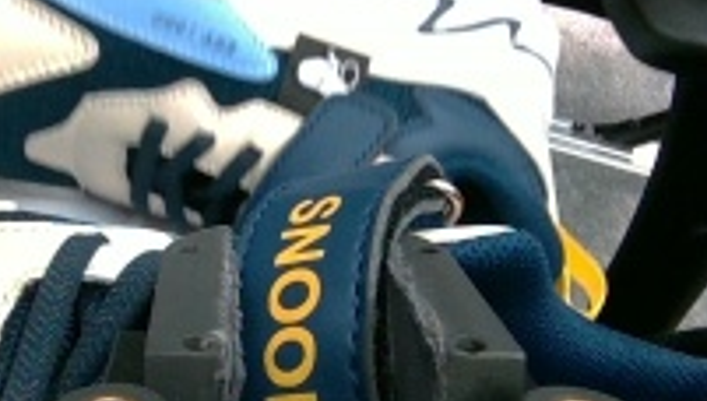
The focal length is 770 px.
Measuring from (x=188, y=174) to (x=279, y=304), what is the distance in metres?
0.143

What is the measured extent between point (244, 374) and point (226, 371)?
0.012 meters

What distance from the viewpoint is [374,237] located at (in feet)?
0.312

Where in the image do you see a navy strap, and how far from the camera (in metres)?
[297, 346], 0.087 metres

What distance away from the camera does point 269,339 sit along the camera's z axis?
0.292 ft

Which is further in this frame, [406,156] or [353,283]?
[406,156]

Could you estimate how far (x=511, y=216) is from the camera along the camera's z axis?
0.244 m

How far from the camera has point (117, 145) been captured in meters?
0.225

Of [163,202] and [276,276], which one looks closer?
[276,276]

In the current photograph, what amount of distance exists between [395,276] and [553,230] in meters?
0.162

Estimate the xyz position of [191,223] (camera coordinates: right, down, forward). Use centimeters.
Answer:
(-5.4, 0.8, 24.7)

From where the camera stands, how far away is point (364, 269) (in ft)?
0.303

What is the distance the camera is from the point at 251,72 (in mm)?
216

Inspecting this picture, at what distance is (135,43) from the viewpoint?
208 millimetres

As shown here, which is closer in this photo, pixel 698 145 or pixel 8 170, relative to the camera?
pixel 8 170

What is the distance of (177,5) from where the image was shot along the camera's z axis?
0.698ft

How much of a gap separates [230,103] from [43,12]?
58 mm

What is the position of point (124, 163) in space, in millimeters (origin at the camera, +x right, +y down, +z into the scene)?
(-72, -12, 233)
